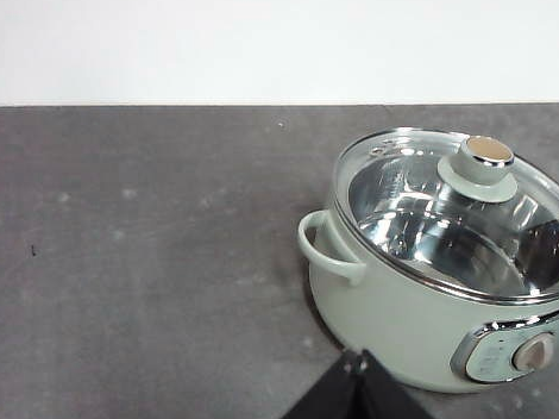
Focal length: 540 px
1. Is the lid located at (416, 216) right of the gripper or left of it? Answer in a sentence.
With respect to the fingers, the lid located at (416, 216) is located on the right.
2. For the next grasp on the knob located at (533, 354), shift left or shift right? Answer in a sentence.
The knob located at (533, 354) lies to the gripper's right.
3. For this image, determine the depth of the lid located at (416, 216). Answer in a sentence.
The lid located at (416, 216) has a depth from the camera of 56.6 centimetres.
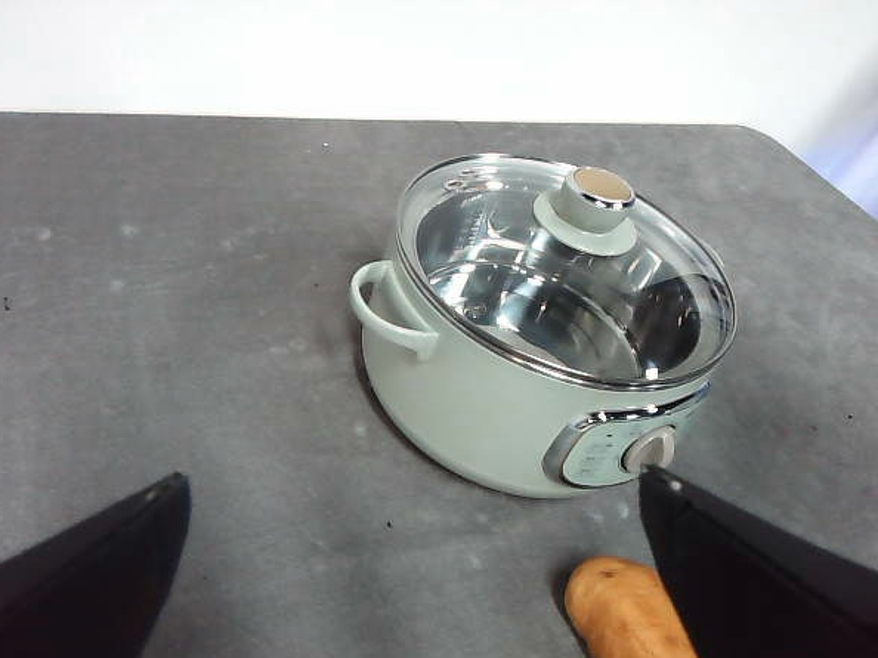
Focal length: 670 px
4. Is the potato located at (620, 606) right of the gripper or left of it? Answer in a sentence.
With respect to the fingers, the potato located at (620, 606) is located on the right.
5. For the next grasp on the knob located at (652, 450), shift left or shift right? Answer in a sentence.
The knob located at (652, 450) lies to the gripper's right.
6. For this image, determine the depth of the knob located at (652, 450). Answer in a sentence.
The knob located at (652, 450) has a depth from the camera of 41.6 centimetres.
